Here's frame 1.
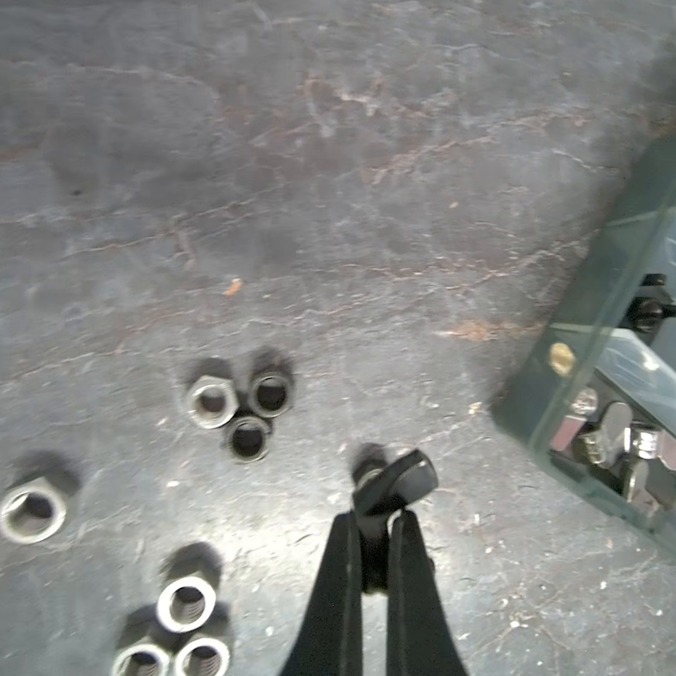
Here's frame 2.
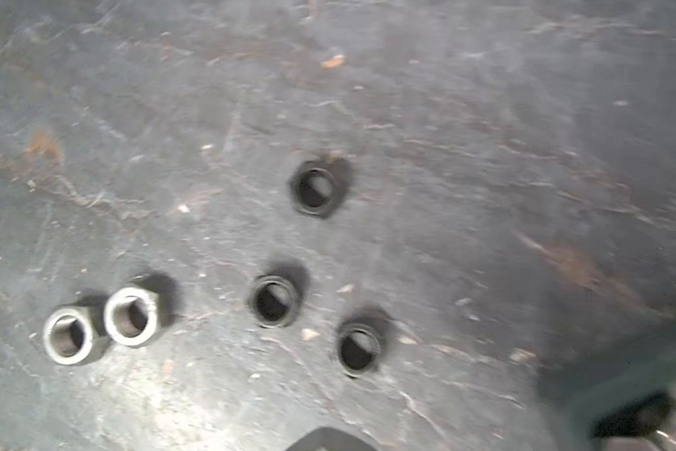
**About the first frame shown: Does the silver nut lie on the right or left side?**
left

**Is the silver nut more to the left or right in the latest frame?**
left

